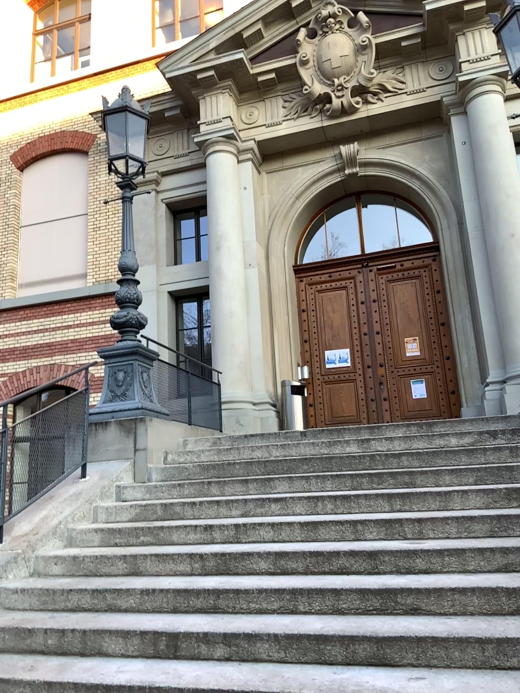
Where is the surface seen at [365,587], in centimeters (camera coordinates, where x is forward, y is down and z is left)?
(299, 129, -55)

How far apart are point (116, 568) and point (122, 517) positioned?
73 centimetres

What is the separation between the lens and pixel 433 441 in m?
4.70

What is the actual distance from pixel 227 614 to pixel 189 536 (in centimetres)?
97

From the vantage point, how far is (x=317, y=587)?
3055 millimetres

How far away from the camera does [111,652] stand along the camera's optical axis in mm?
2822

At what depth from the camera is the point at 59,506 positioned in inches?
170

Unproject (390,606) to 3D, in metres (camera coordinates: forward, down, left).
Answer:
(2.84, 1.32, -0.65)

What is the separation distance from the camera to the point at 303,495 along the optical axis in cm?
422

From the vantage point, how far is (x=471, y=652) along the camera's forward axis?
2.44 m

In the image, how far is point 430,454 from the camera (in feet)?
14.7

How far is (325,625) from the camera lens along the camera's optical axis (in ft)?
8.77

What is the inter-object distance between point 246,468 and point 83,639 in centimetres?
215

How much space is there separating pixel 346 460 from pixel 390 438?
50 cm

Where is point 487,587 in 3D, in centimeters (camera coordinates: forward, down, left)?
(282, 122, -112)

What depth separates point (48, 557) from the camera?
384 cm
